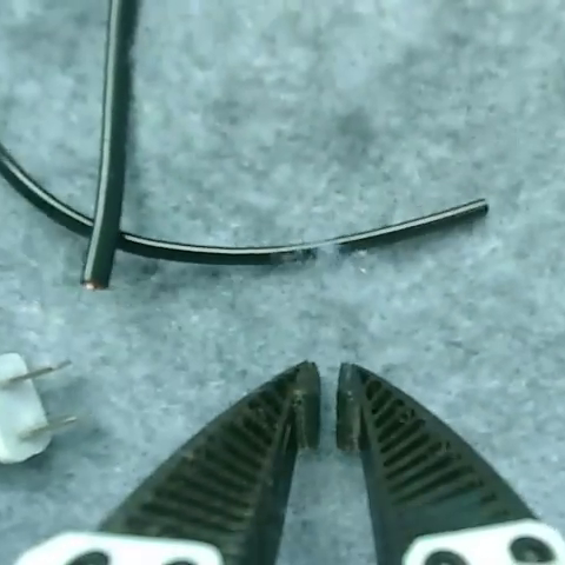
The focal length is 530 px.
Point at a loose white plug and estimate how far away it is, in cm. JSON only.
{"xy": [7, 406], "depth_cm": 12.0}
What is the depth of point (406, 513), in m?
0.084
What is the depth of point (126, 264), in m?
0.122
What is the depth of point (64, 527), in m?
0.128
